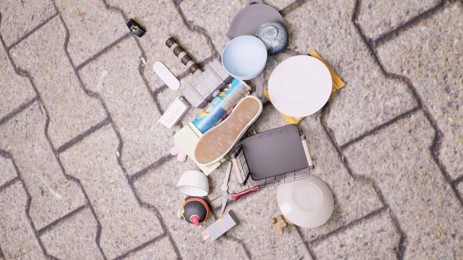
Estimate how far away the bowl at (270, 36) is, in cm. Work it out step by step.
Opposite edges: (264, 23), (282, 50)
Real size across the line of sight ≈ 10.9 cm
Apparent size = √((282 - 264)² + (50 - 23)²) = 32 px
Focal length ≈ 330 px
Depth = focal length × real size / apparent size = 330 × 10.9 / 32 = 112.4 cm
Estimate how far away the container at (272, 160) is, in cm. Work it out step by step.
Opposite edges: (235, 169), (308, 148)
Real size across the line of sight ≈ 25.0 cm
Apparent size = √((308 - 235)² + (169 - 148)²) = 76 px
Depth = focal length × real size / apparent size = 330 × 25.0 / 76 = 108.6 cm
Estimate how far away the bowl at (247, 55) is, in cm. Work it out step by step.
Opposite edges: (221, 57), (267, 57)
Real size across the line of sight ≈ 15.1 cm
Apparent size = 267 - 221 = 46 px
Depth = focal length × real size / apparent size = 330 × 15.1 / 46 = 108.3 cm
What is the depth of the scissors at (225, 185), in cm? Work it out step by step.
Opposite edges: (230, 161), (221, 214)
Real size across the line of sight ≈ 19.4 cm
Apparent size = √((230 - 221)² + (214 - 161)²) = 54 px
Depth = focal length × real size / apparent size = 330 × 19.4 / 54 = 118.6 cm
